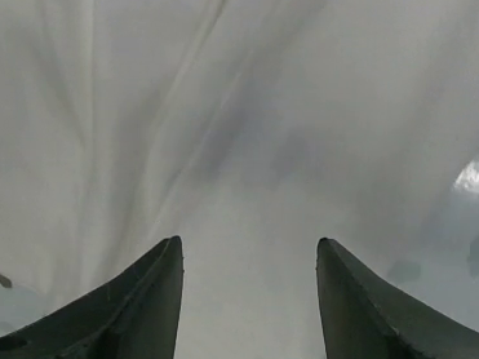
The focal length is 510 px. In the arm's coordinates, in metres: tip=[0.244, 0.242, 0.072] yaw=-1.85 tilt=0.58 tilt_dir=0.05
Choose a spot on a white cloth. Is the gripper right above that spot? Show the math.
White cloth: at (252, 65)
Spot straight below the gripper: (281, 186)
Offset right in the image ≈ -0.011 m
Offset up in the image ≈ 0.048 m
Image right, in the arm's axes = (cos(yaw), sin(yaw)) = (cos(-1.85), sin(-1.85)) = (-0.276, -0.961)
Image up, in the arm's axes = (-sin(yaw), cos(yaw)) = (0.961, -0.276)
Move = offset right × image right + offset up × image up = -0.011 × (-0.276, -0.961) + 0.048 × (0.961, -0.276) = (0.049, -0.003) m
New position = tip + move = (0.244, 0.242) + (0.049, -0.003) = (0.293, 0.239) m
Distance to move = √(0.049² + (-0.003)²) = 0.049 m
Lined up (within 0.02 m)? 0.049 ≥ 0.02, so no
